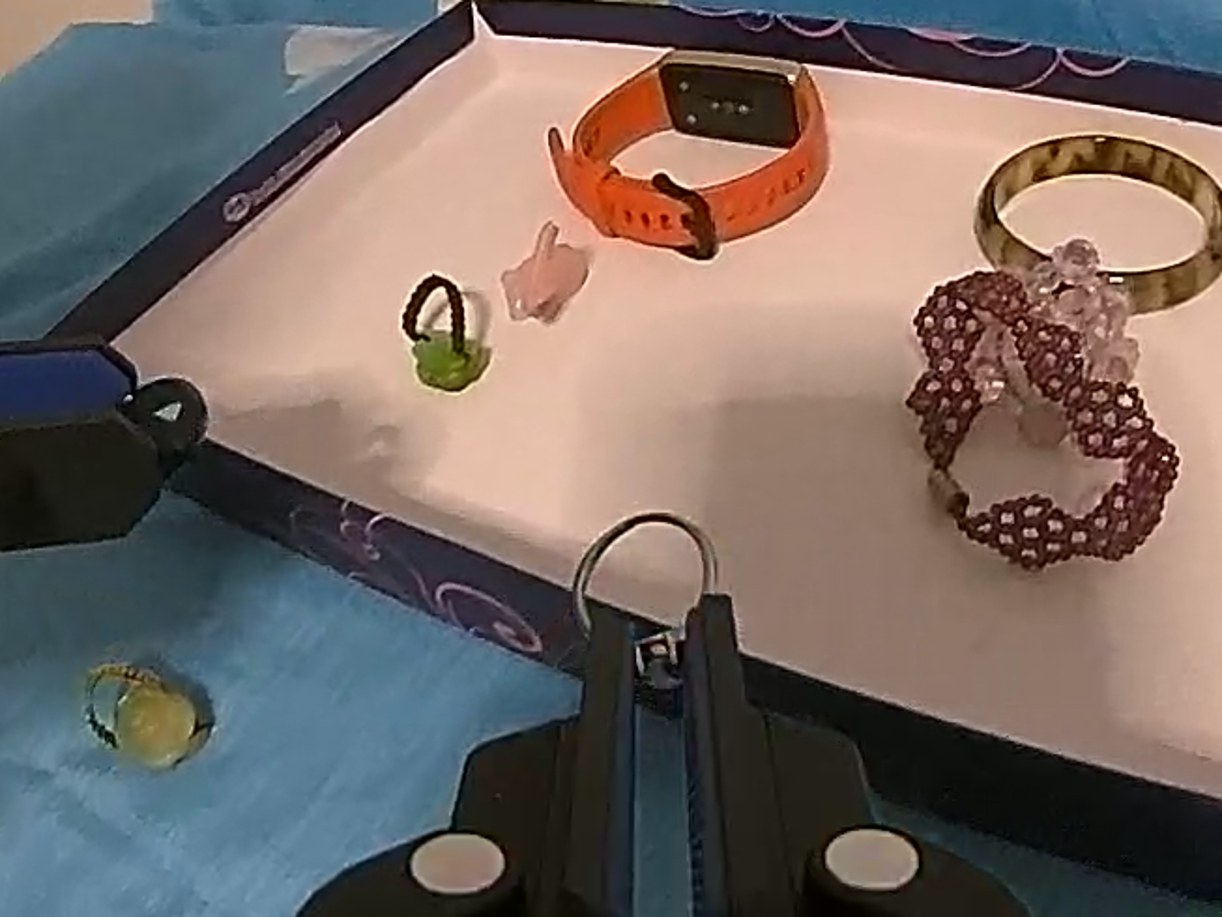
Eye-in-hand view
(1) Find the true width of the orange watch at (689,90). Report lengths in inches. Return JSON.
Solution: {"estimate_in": 2.7}
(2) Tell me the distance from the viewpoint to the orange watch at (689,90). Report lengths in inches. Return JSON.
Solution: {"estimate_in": 12.1}
